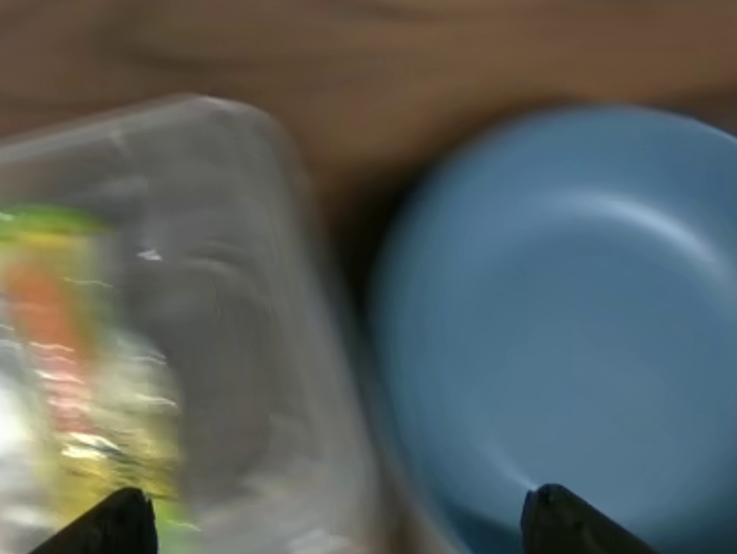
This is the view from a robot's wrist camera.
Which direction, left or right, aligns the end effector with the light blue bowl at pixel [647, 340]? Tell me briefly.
Should be right.
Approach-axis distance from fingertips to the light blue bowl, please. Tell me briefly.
Around 17.0 cm to go.
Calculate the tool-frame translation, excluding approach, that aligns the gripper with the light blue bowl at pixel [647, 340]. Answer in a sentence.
It's 14.2 cm to the right and 6.5 cm down in the gripper's frame.
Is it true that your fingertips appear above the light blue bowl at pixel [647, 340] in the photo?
No.
